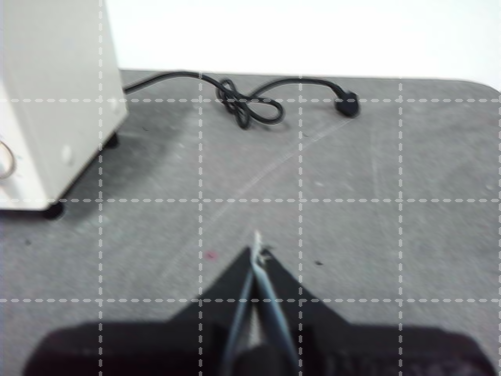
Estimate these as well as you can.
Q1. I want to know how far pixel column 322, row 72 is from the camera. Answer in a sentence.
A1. The distance from the camera to pixel column 322, row 72 is 68.5 cm.

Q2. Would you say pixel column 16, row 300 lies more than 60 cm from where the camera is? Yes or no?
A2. no

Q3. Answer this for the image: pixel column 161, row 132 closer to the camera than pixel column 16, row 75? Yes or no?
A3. no

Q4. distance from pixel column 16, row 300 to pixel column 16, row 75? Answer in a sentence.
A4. The distance of pixel column 16, row 300 from pixel column 16, row 75 is about 15.7 cm.

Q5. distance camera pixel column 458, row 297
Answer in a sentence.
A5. The z-distance from the camera to pixel column 458, row 297 is 25.6 cm.

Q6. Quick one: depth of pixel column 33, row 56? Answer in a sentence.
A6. Seen from the camera, pixel column 33, row 56 lies at a depth of 26.1 cm.

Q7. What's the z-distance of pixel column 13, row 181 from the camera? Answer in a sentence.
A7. The camera is separated from pixel column 13, row 181 by 27.3 cm.

